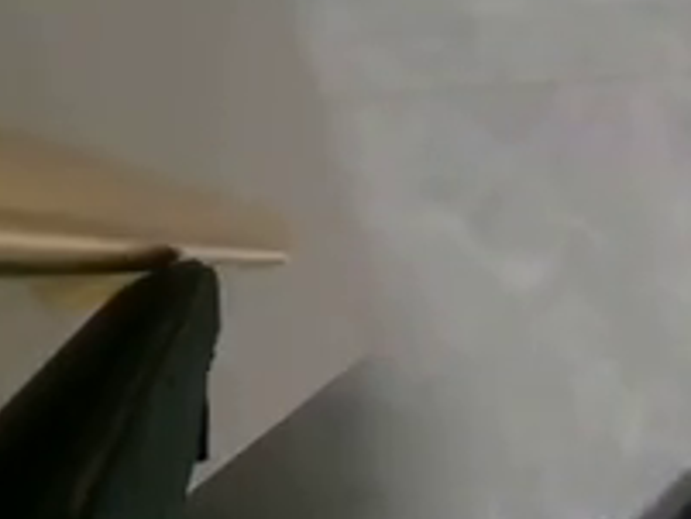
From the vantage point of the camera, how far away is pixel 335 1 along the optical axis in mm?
784

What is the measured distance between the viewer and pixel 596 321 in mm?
761

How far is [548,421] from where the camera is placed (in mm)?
765

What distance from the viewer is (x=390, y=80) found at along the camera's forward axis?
2.555 feet

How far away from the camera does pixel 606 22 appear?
76.3cm

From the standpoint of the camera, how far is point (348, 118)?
786 mm

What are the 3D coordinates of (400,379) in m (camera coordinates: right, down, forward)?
(0.040, 0.083, 0.779)

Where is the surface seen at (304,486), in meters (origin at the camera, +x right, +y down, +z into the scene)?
(-0.026, 0.156, 0.789)

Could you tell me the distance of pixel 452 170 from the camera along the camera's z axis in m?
0.773

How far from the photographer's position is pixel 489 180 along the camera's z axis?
0.770 meters

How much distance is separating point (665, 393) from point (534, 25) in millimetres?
268

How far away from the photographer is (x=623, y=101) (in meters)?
0.760

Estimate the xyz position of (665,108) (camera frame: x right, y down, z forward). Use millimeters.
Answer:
(219, -105, 757)
